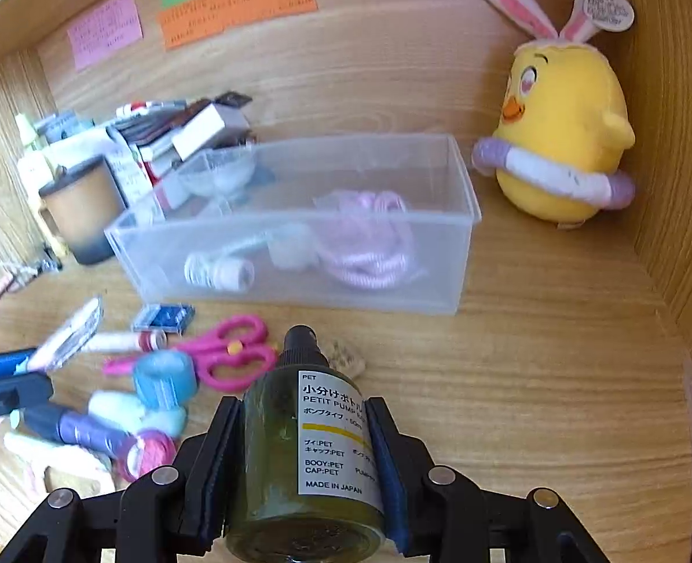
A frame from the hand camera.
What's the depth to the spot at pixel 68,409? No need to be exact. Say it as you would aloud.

six inches

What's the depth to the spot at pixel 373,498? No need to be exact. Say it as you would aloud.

three inches

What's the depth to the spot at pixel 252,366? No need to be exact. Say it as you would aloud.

eight inches

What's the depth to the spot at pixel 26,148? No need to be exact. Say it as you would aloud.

eleven inches

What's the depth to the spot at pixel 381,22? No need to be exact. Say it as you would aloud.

thirteen inches

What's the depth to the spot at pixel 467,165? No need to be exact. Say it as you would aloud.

sixteen inches

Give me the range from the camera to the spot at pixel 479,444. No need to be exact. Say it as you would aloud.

six inches

